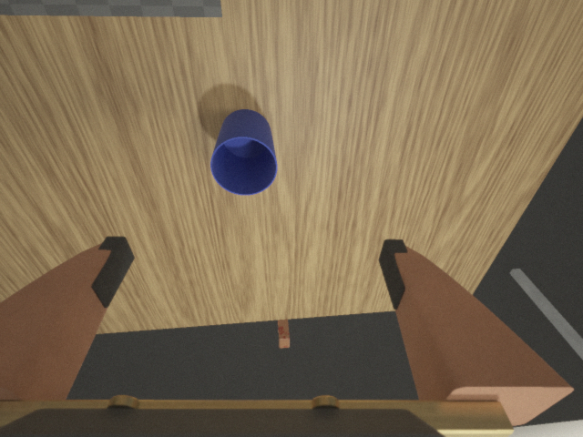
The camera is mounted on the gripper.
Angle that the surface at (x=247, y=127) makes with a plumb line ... 2°
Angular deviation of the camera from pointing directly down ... 39°
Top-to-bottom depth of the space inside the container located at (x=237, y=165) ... 0.06 m
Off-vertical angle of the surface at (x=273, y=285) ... 90°
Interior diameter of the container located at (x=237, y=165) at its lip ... 0.05 m
